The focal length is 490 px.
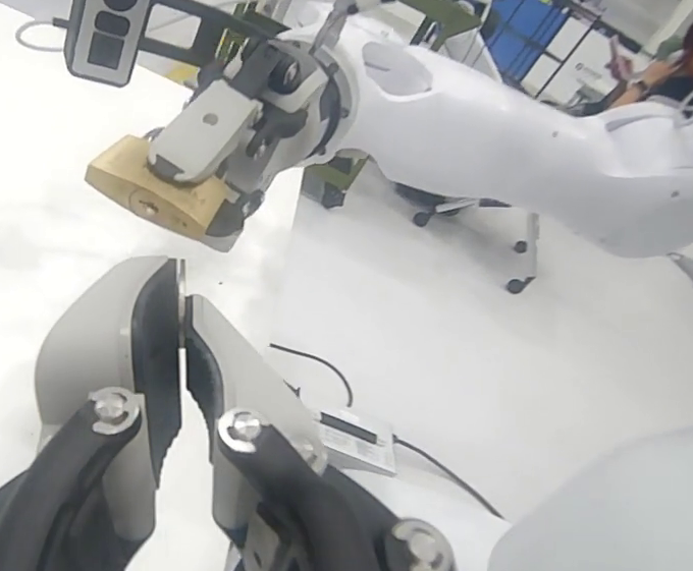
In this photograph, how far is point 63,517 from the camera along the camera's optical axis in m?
0.07

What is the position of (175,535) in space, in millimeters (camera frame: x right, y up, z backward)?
(-88, -136, -244)

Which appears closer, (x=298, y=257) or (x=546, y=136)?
(x=546, y=136)

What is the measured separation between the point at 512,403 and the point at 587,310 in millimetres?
1090

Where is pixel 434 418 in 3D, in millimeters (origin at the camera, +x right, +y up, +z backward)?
(236, -367, -1446)

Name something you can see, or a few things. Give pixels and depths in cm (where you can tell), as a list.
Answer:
- padlock (160, 198): 15.2 cm
- key (184, 268)

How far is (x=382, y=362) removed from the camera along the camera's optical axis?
1.50 metres

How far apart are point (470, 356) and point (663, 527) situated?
1.49 m

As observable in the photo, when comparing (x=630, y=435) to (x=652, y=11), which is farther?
(x=652, y=11)

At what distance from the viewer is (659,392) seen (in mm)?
2396

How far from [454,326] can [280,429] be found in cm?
182.0

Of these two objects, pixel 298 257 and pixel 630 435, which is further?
pixel 630 435

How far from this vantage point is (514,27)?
4.50 metres

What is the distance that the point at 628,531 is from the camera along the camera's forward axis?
0.33 m

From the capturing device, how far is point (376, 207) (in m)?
2.27

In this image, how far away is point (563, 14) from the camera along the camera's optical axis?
14.613 feet

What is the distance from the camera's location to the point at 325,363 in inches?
53.39

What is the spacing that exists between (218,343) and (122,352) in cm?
2.3
